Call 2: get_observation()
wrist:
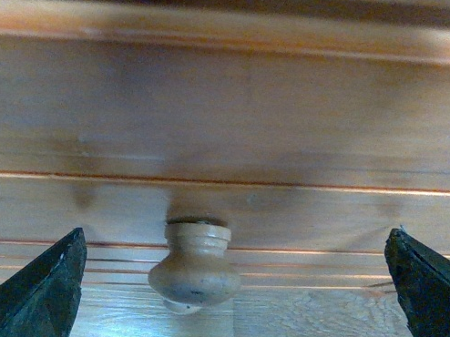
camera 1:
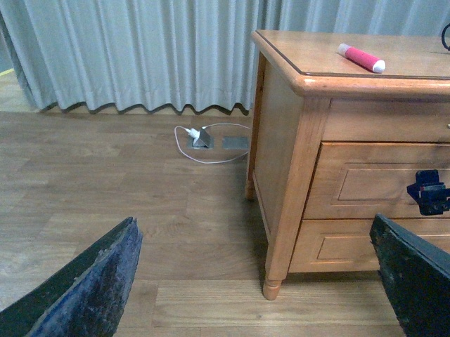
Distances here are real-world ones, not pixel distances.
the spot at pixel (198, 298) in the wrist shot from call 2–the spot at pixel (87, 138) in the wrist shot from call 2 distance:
5 centimetres.
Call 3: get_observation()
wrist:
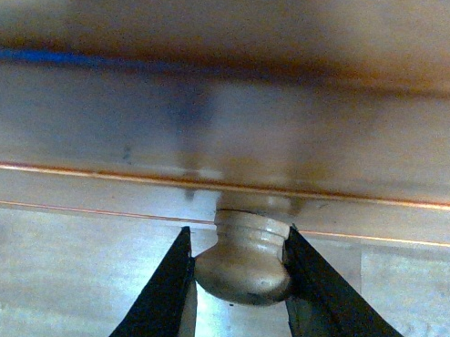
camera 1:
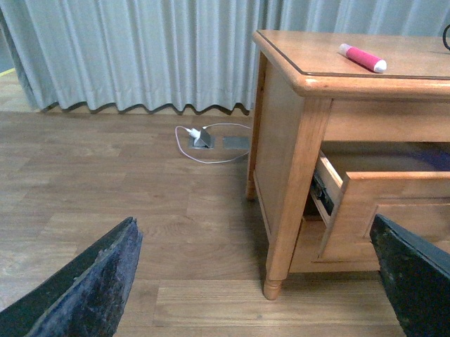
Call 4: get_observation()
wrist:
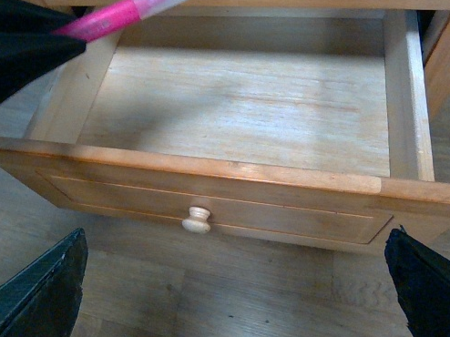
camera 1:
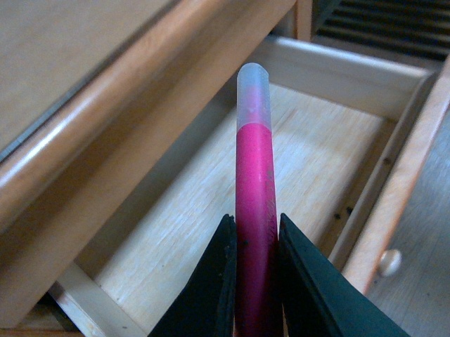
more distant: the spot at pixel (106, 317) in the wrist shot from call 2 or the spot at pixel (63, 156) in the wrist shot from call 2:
The spot at pixel (106, 317) in the wrist shot from call 2.
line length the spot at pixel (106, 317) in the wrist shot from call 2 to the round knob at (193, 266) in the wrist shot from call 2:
34 centimetres.
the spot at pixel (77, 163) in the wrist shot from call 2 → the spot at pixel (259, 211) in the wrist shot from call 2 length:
5 centimetres.
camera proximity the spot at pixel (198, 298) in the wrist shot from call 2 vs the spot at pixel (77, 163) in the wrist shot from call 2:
The spot at pixel (77, 163) in the wrist shot from call 2.
